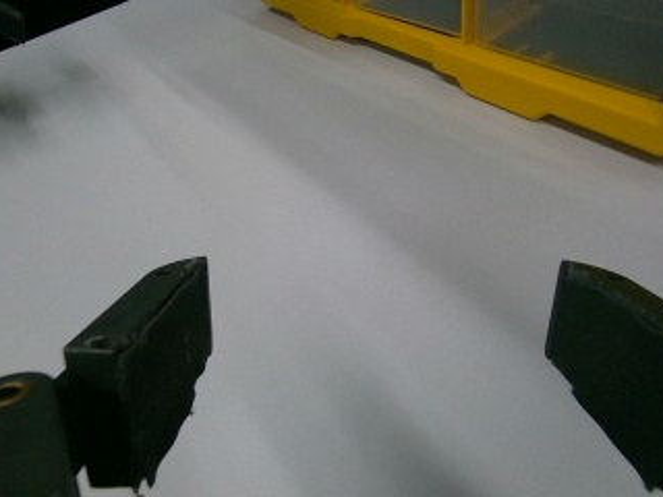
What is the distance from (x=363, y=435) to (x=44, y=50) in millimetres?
559

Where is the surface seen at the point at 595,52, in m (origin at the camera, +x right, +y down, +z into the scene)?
(0.126, -0.093, 0.212)

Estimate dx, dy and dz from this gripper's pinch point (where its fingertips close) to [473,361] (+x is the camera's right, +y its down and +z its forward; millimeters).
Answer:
(42, 35, 52)

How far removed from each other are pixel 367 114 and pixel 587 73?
0.396ft

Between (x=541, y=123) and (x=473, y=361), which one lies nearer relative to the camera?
(x=473, y=361)

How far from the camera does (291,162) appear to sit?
26.7cm

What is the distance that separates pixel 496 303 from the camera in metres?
0.177

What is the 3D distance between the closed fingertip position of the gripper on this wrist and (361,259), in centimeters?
9.4

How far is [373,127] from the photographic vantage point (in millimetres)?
271

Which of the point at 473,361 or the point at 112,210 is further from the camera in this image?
the point at 112,210

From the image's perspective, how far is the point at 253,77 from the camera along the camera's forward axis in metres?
0.348

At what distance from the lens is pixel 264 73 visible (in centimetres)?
34.9

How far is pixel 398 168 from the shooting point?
24.2cm

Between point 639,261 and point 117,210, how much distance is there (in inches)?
10.72

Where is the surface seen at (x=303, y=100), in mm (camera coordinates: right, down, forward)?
(-19, -102, 309)

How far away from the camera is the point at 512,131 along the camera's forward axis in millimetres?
243

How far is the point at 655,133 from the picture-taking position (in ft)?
0.643

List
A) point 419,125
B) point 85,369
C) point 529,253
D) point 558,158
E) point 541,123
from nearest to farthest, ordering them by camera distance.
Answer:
point 85,369, point 529,253, point 558,158, point 541,123, point 419,125

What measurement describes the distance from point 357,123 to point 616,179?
0.144 m

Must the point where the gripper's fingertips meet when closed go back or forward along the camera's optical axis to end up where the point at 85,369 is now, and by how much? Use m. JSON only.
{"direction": "back", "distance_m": 0.049}

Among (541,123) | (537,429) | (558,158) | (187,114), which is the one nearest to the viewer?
(537,429)

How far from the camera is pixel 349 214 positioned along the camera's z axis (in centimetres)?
22.8

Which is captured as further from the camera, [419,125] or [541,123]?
[419,125]

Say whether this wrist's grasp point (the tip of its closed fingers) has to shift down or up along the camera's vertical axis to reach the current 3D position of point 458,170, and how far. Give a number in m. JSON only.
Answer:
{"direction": "up", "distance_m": 0.047}

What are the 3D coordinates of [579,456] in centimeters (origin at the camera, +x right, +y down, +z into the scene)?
(7.6, 6.4, 13.7)

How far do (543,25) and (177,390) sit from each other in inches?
9.53

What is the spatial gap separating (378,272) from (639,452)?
0.434 ft
